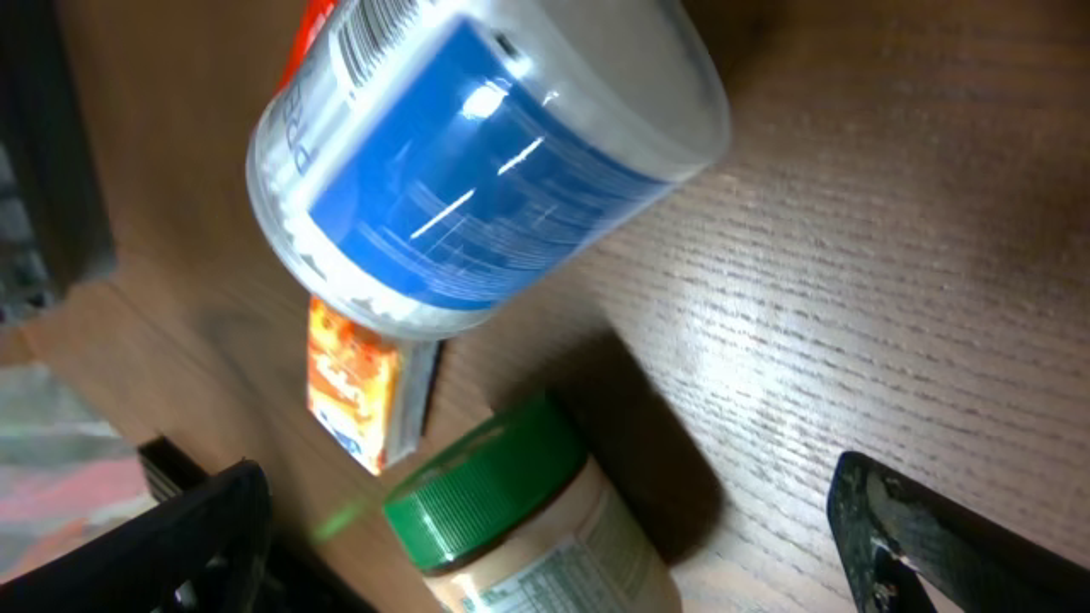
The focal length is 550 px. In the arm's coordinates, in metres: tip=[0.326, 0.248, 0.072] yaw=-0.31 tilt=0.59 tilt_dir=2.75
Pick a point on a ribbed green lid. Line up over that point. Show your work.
Ribbed green lid: at (482, 486)
Where the gripper would land: (702, 334)
Gap right in the image ≈ -0.041 m
Gap up in the image ≈ -0.037 m
Image right, in the arm's axes = (cos(yaw), sin(yaw)) = (cos(-0.31), sin(-0.31)) = (0.952, -0.305)
Image up, in the arm's axes = (-sin(yaw), cos(yaw)) = (0.305, 0.952)
Move = gap right × image right + gap up × image up = -0.041 × (0.952, -0.305) + (-0.037) × (0.305, 0.952) = (-0.050, -0.023) m
New position = tip + move = (0.326, 0.248) + (-0.050, -0.023) = (0.276, 0.225) m
Distance to move = √((-0.050)² + (-0.023)²) = 0.055 m
Lined up to begin with (within 0.02 m)? 0.055 ≥ 0.02, so no
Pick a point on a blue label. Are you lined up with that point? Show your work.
Blue label: at (460, 142)
Where the gripper would land: (702, 334)
Gap right in the image ≈ -0.027 m
Gap up in the image ≈ 0.058 m
Image right, in the arm's axes = (cos(yaw), sin(yaw)) = (cos(-0.31), sin(-0.31)) = (0.952, -0.305)
Image up, in the arm's axes = (-sin(yaw), cos(yaw)) = (0.305, 0.952)
Move = gap right × image right + gap up × image up = -0.027 × (0.952, -0.305) + 0.058 × (0.305, 0.952) = (-0.008, 0.063) m
New position = tip + move = (0.326, 0.248) + (-0.008, 0.063) = (0.318, 0.311) m
Distance to move = √((-0.008)² + 0.063²) = 0.064 m
Lined up (within 0.02 m)? 0.064 ≥ 0.02, so no
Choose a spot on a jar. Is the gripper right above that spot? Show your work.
Jar: at (516, 528)
Where the gripper would land: (702, 334)
Gap right in the image ≈ -0.030 m
Gap up in the image ≈ -0.047 m
Image right, in the arm's axes = (cos(yaw), sin(yaw)) = (cos(-0.31), sin(-0.31)) = (0.952, -0.305)
Image up, in the arm's axes = (-sin(yaw), cos(yaw)) = (0.305, 0.952)
Move = gap right × image right + gap up × image up = -0.030 × (0.952, -0.305) + (-0.047) × (0.305, 0.952) = (-0.043, -0.036) m
New position = tip + move = (0.326, 0.248) + (-0.043, -0.036) = (0.283, 0.212) m
Distance to move = √((-0.043)² + (-0.036)²) = 0.056 m
Lined up (within 0.02 m)? 0.056 ≥ 0.02, so no
